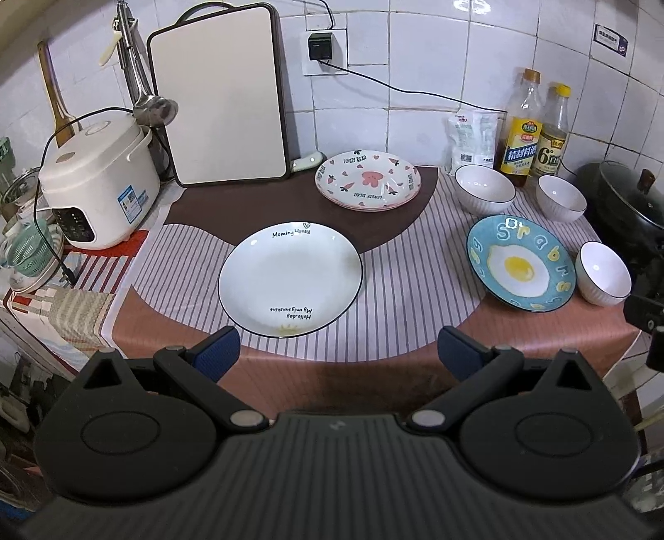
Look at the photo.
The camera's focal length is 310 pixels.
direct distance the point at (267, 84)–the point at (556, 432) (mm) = 599
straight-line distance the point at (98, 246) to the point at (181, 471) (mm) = 618
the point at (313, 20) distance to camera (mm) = 431
